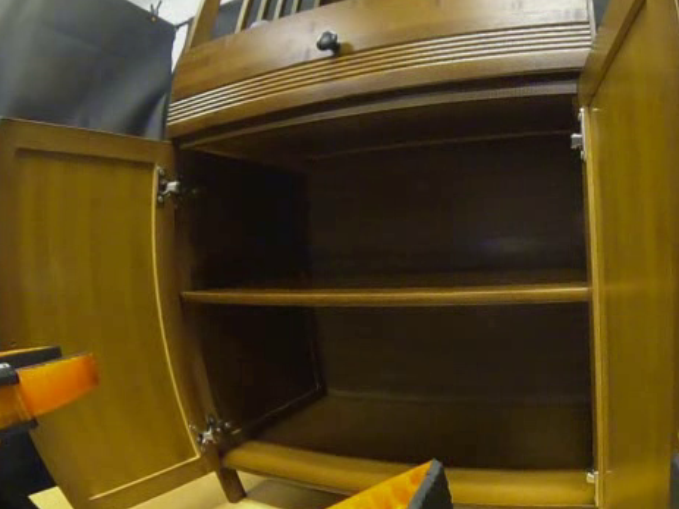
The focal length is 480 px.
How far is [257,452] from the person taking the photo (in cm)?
67.6

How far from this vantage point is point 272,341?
85.9 cm

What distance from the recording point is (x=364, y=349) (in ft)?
2.974

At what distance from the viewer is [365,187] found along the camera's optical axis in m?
0.867

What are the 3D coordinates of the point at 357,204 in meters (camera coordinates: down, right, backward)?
(-0.104, 0.031, -0.878)

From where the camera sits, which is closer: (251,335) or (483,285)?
(483,285)

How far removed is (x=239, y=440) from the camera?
28.27 inches

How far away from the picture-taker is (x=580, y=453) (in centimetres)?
50.8

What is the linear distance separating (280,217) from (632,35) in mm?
750

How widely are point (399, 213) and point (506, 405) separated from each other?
42.8 cm

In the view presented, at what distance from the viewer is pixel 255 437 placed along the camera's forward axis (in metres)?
0.743

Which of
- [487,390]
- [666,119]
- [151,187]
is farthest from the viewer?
[487,390]

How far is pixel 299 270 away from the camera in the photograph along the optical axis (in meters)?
0.926

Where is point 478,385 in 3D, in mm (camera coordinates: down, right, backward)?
(264, 232, -775)

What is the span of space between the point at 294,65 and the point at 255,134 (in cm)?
11.6

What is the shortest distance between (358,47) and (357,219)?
0.420 metres

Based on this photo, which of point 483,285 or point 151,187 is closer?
point 483,285

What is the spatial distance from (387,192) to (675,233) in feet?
2.295

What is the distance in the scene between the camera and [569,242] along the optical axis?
66.9 cm

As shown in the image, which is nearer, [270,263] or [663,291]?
[663,291]

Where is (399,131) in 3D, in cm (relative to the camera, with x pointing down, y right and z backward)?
(-19.8, 7.8, -65.0)

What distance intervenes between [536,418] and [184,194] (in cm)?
66.9

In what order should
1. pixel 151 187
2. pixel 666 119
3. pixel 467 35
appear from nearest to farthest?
1. pixel 666 119
2. pixel 467 35
3. pixel 151 187
